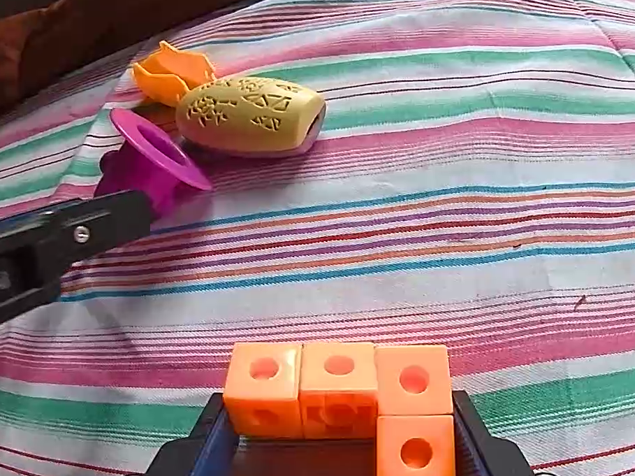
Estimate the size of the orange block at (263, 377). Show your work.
Physical size ≈ 2.6 cm
Opposite edges: (263, 343), (263, 436)
Size in pixels = 436 - 343 = 93 px
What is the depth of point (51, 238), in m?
0.096
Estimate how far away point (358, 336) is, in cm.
13.9
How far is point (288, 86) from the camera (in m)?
0.174
